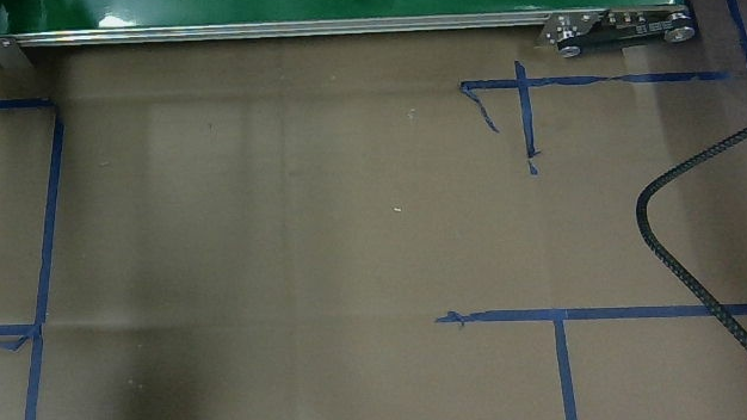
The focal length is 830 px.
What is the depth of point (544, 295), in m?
0.785
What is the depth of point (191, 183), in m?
0.849
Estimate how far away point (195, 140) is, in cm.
86.8
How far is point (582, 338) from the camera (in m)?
0.768
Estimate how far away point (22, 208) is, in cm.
84.6
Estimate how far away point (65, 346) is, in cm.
79.1
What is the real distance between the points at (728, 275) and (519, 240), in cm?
19.3
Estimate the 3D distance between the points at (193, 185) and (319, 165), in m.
0.129
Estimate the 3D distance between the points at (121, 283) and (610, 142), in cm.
50.6
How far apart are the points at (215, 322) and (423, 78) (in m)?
0.331
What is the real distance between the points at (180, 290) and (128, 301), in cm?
5.1
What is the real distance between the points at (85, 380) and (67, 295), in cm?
8.2
